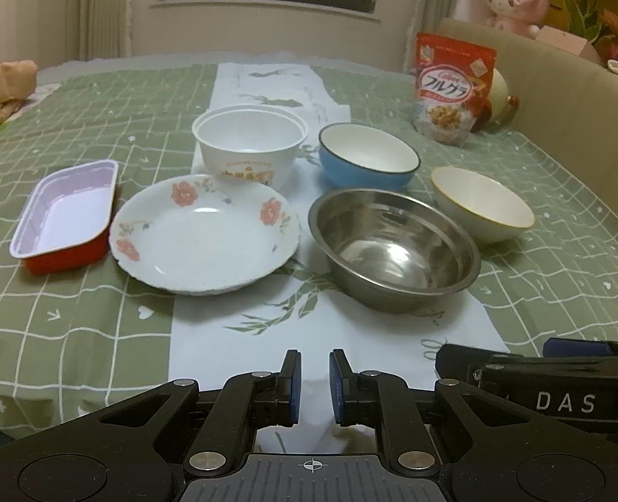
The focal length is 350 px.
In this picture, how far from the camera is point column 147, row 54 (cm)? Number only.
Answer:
190.0
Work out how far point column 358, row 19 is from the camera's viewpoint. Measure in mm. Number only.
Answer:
1950
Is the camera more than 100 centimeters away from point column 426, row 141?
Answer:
no
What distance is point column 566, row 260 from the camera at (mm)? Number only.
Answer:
430
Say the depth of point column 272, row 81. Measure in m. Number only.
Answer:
0.891
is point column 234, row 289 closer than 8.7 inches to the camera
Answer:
no
